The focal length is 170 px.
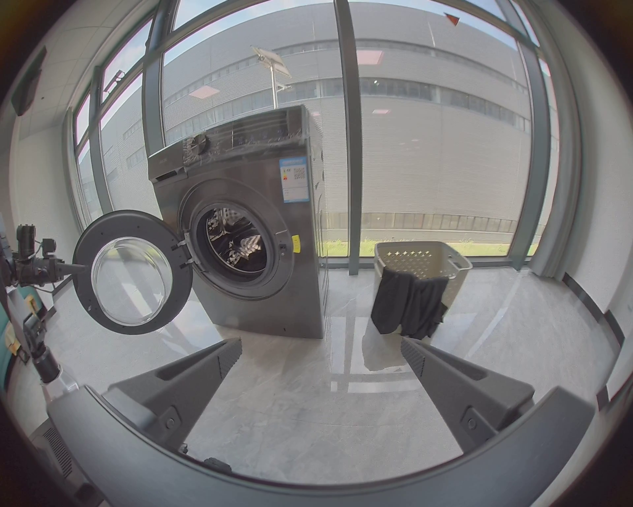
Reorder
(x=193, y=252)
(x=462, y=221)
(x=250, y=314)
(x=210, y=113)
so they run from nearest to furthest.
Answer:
(x=193, y=252)
(x=250, y=314)
(x=210, y=113)
(x=462, y=221)

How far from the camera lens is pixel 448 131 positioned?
0.733m

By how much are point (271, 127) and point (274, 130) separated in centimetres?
1.2

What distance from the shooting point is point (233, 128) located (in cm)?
35.2

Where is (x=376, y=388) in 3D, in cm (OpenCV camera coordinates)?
(22.1, 50.1, 51.2)

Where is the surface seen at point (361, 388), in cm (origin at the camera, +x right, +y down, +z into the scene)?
(16.8, 49.9, 52.1)

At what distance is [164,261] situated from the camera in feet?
1.586

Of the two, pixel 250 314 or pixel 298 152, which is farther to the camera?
pixel 250 314

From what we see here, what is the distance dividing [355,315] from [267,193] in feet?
2.347

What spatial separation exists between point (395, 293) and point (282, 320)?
0.455 metres

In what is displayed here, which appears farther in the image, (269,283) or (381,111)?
(381,111)

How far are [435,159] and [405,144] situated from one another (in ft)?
0.709

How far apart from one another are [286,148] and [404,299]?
0.591m

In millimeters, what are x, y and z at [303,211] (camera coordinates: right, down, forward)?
(-34, -110, 444)

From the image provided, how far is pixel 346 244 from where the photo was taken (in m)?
1.197

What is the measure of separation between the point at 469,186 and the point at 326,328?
128.1 cm

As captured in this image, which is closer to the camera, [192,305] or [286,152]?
[286,152]

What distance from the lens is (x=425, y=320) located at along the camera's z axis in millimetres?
588

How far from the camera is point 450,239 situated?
3.558ft

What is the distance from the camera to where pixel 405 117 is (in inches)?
29.45

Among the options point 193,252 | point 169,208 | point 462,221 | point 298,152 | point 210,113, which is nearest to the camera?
point 298,152

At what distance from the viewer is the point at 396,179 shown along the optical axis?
0.949 meters

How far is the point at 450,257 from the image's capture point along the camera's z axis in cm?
66.8
